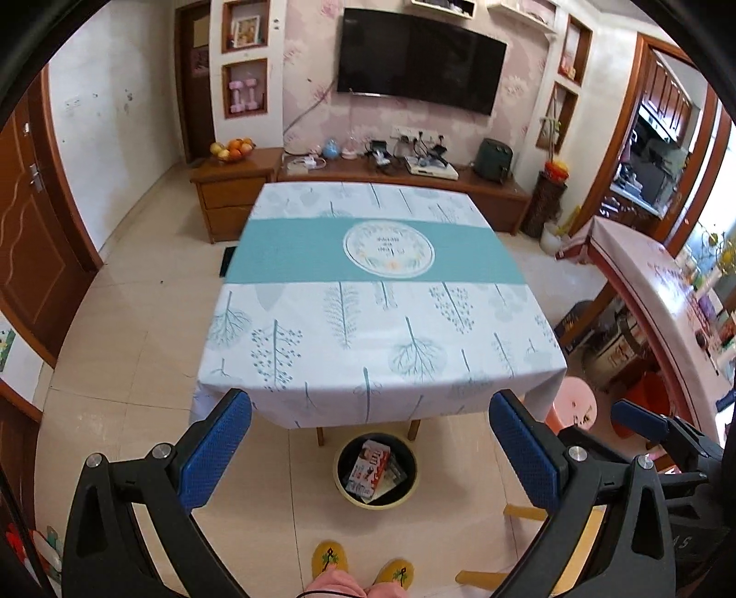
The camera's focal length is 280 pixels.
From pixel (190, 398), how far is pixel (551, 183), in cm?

Roughly 256.2 cm in a straight line.

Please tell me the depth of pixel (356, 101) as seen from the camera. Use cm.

146.4 cm.

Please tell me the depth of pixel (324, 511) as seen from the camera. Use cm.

It's 77.6 cm away.

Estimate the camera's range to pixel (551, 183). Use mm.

1619 mm, roughly.

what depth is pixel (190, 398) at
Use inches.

It's 38.1 in away.

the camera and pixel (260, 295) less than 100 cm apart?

yes

